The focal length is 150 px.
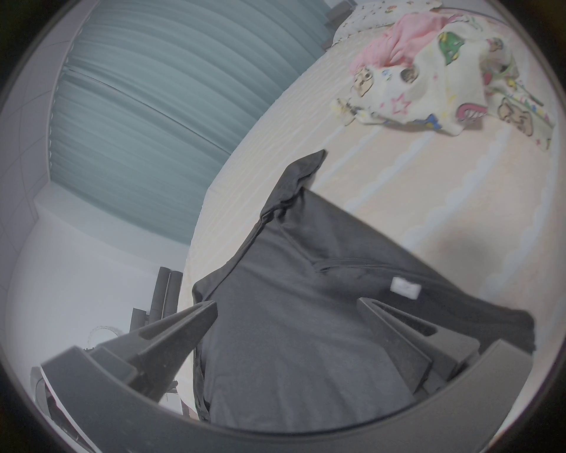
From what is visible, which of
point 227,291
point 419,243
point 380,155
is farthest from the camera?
point 227,291

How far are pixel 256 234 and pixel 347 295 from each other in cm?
20.3

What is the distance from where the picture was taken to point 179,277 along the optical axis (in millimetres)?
1834

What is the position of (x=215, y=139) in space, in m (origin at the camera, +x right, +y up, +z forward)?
(-0.639, 0.829, 1.265)

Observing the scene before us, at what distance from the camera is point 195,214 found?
6.043ft

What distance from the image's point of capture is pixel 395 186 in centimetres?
14.2

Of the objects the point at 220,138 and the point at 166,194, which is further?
the point at 166,194

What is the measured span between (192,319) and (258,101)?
61.10 inches

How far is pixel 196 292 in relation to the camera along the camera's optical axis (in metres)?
0.408

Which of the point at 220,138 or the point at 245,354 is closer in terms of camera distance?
the point at 245,354

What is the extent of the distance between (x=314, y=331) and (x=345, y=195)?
165 mm

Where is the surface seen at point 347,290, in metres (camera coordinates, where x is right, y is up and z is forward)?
(0.064, -0.063, 0.139)

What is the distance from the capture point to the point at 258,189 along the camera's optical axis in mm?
394

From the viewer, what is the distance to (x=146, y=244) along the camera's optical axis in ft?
5.557

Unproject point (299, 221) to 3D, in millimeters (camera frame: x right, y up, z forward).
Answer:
(24, 8, 226)

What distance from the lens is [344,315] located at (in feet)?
0.425

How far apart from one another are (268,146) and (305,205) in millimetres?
369

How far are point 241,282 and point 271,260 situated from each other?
0.091 meters

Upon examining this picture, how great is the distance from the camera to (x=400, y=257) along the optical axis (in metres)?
0.114

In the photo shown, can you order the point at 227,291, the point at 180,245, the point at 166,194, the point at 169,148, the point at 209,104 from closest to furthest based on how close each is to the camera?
the point at 227,291
the point at 209,104
the point at 169,148
the point at 166,194
the point at 180,245

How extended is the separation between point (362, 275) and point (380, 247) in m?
0.032

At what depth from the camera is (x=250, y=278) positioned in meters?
0.263

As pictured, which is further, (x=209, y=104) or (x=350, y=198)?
(x=209, y=104)
